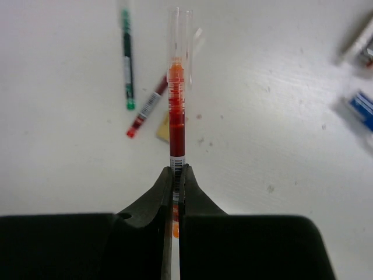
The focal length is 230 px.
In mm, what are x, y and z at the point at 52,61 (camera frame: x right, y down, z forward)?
(-167, -100, 281)

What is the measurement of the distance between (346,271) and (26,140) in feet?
1.283

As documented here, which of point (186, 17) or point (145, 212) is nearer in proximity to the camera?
point (145, 212)

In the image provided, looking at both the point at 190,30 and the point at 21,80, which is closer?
the point at 190,30

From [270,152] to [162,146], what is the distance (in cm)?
11.7

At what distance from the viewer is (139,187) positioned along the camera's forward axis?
0.867 ft

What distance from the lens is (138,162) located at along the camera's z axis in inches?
10.41

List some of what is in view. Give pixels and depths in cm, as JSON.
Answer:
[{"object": "tan cube", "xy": [163, 129], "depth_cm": 24.9}, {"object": "green-tipped dark pen", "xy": [126, 58], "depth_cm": 25.8}, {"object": "red pen", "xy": [176, 105], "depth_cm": 13.7}]

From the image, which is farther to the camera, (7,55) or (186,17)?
(7,55)

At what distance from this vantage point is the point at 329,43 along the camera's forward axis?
9.14 inches

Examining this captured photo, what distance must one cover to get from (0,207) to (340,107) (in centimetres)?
41.9

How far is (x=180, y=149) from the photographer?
142 millimetres

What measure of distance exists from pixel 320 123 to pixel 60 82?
0.982 feet

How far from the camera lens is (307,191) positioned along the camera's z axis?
9.30 inches

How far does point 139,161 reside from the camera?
0.264 meters

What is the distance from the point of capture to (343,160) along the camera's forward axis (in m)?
0.231

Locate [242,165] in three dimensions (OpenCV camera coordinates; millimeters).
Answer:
(59, 25, 246)

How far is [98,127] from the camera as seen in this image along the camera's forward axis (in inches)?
10.71
